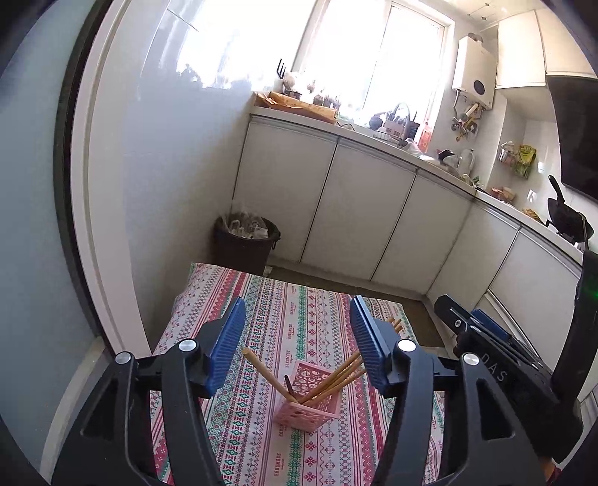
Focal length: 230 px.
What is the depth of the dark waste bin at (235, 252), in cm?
94.7
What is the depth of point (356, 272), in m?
1.209
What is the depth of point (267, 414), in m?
0.296
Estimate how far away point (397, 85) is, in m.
1.310
